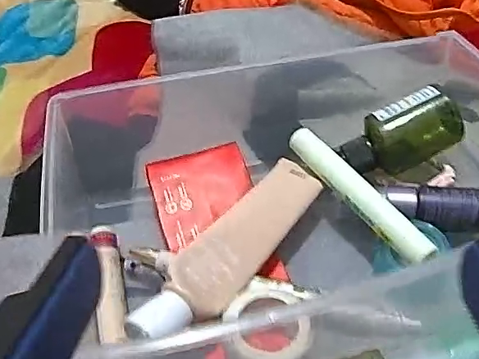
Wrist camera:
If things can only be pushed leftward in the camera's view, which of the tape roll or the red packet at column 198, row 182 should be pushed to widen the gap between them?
the red packet

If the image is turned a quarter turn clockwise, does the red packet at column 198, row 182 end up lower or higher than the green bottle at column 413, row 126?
higher

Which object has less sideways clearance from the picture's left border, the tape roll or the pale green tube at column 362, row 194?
the tape roll

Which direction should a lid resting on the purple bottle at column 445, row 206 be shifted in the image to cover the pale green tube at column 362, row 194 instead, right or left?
left

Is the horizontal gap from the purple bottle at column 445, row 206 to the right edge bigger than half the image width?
no

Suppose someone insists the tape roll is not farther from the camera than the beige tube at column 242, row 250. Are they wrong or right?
right

